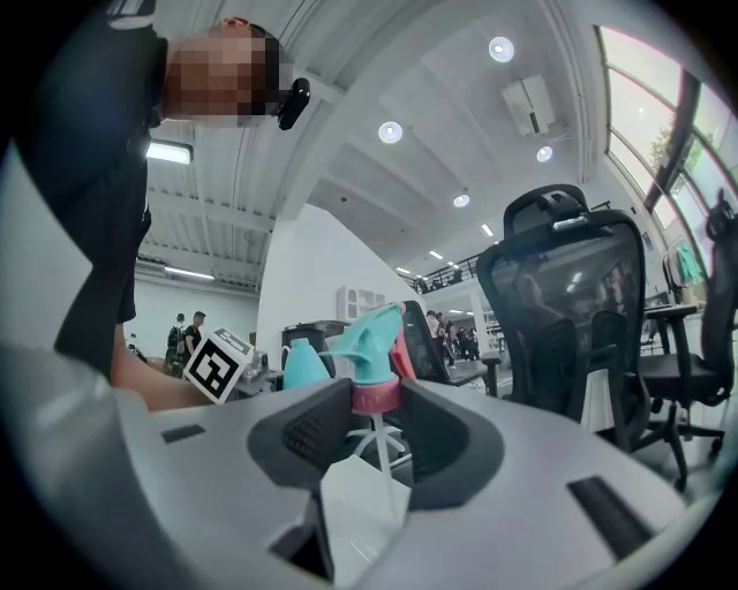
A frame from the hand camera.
- Depth comparison between pixel (326,246) and pixel (276,304): which is farther?
= pixel (326,246)
- Need to know the nearer one: pixel (270,217) or pixel (487,309).
= pixel (270,217)
- How far apart, point to point, are pixel (276,304) and pixel (270,217) (m)? No need to be exact. Digits only.
= 1.4
- Depth estimate for pixel (396,263), please. (in m) No need to be exact. Digits only.
= 7.1
- Would you say pixel (461,216) or pixel (308,187) is farther from the camera?
= pixel (461,216)
